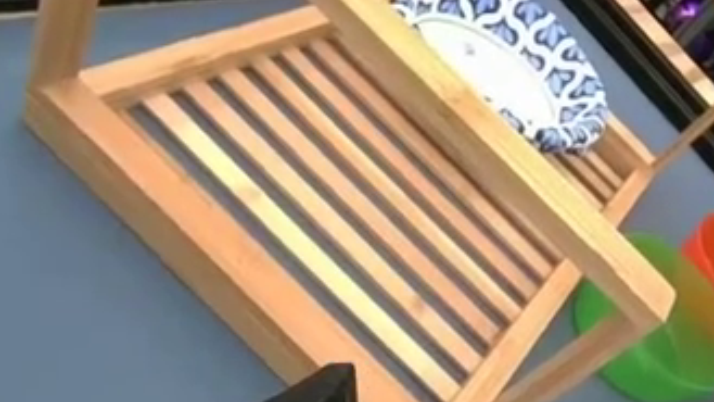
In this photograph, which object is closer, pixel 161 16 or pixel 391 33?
pixel 391 33

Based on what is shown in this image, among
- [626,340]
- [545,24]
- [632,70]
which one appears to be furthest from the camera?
[632,70]

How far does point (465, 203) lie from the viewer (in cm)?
48.4

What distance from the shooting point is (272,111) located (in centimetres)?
44.7

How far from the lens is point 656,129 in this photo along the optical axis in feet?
2.342

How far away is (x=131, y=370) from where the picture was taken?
1.025ft

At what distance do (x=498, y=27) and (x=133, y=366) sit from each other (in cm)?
40.2

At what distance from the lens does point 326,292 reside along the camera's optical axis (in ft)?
1.250

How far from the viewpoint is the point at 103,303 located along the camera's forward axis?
32.6cm

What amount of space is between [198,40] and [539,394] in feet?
0.957

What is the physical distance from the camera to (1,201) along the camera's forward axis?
1.096ft

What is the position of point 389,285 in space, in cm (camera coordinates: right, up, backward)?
(1.9, -4.8, -39.9)

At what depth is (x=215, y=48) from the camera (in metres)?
0.438

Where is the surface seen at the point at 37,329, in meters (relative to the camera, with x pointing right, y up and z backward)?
(-0.127, -0.053, -0.306)

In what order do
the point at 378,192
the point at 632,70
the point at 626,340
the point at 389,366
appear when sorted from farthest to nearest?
the point at 632,70, the point at 378,192, the point at 389,366, the point at 626,340

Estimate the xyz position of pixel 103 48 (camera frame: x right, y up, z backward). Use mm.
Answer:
(-132, 79, -413)

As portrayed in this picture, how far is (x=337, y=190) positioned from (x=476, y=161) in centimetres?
19.9

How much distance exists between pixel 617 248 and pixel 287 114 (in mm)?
274

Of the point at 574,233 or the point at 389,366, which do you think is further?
the point at 389,366

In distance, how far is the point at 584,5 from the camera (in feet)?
2.596

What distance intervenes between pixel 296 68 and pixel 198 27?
0.206 feet

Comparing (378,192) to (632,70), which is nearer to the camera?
(378,192)

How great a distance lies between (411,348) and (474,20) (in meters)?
0.309
